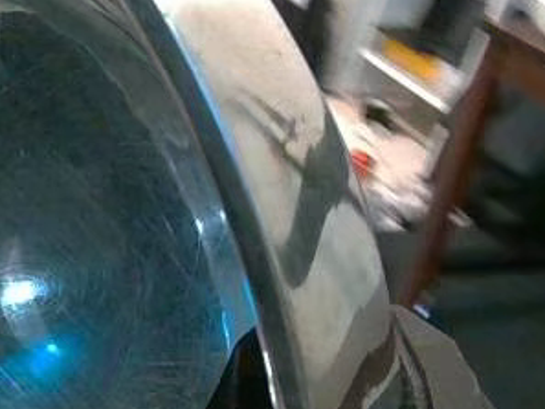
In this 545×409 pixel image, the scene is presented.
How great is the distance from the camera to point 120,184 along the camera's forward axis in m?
0.11

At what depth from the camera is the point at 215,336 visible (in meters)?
0.10

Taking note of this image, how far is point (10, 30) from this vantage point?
4.32 inches

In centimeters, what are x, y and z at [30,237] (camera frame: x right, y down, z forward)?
(-4.2, 0.6, 12.6)

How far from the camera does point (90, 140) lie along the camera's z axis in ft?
0.36

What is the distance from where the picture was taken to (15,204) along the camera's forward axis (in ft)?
0.41

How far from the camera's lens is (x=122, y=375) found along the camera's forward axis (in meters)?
0.12

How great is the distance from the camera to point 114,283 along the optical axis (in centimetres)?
11.7

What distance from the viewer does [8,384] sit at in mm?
140

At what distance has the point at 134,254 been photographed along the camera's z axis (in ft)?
0.37
